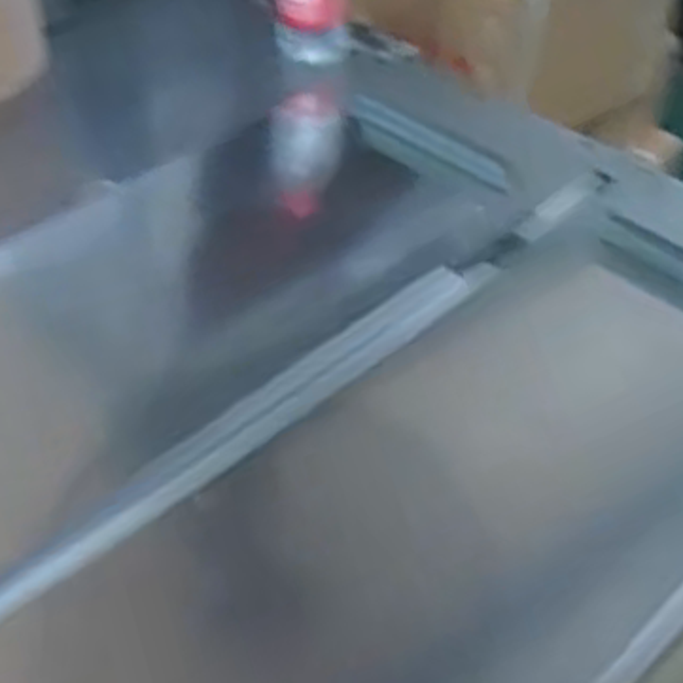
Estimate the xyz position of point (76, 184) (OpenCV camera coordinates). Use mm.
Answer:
(-211, -125, 951)

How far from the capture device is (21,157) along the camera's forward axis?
3.279 feet

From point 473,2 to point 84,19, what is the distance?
1.396 ft

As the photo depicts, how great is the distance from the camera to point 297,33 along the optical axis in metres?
1.130

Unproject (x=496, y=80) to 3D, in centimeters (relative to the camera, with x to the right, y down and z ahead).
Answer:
(18.3, -30.8, 140.5)

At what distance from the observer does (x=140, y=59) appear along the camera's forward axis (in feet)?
4.132

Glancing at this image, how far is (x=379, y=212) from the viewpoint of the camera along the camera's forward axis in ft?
5.567

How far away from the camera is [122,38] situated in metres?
1.258

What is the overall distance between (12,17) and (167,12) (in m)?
0.357

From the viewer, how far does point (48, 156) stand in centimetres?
99.3

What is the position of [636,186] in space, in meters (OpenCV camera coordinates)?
(0.248, -0.131, 1.009)

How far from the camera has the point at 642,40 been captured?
1.464 meters

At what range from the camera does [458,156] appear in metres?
1.003

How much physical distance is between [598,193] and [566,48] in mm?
476

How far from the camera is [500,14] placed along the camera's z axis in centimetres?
132.4
